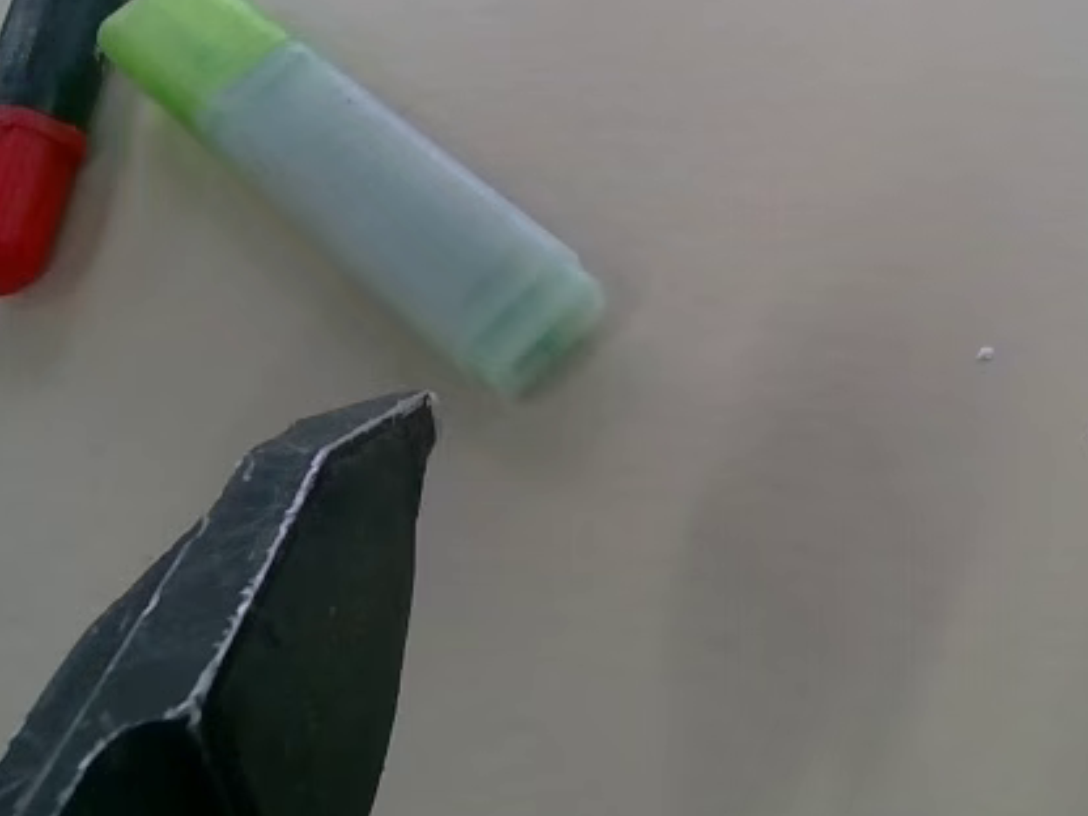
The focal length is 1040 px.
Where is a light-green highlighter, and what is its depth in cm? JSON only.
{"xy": [474, 275], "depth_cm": 15.1}
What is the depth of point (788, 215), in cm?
16.3
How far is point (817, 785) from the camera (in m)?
0.123
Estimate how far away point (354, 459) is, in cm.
8.0
